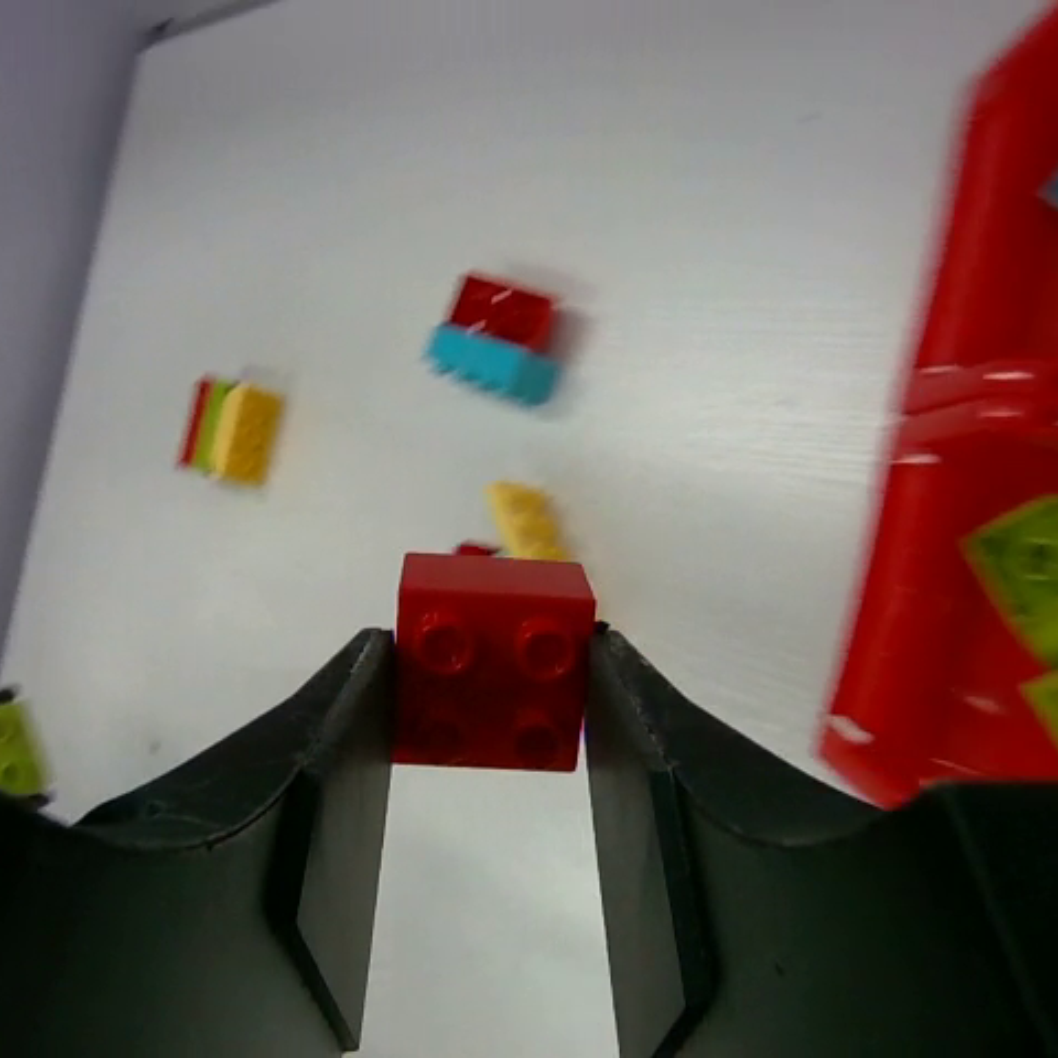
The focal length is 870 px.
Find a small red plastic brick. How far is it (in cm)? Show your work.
Location: (492, 629)
Opposite edges: (488, 765), (499, 558)
Size in pixels = sqrt((499 - 488)**2 + (765 - 558)**2) = 207 px
Real size ~ 3.4 cm
Depth = focal length * real size / size in pixels = 870 * 3.4 / 207 = 14.3 cm
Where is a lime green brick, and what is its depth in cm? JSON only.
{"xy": [1041, 560], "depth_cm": 26.7}
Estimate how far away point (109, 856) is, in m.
0.043
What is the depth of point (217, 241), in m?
0.663
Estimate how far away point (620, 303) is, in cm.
41.4
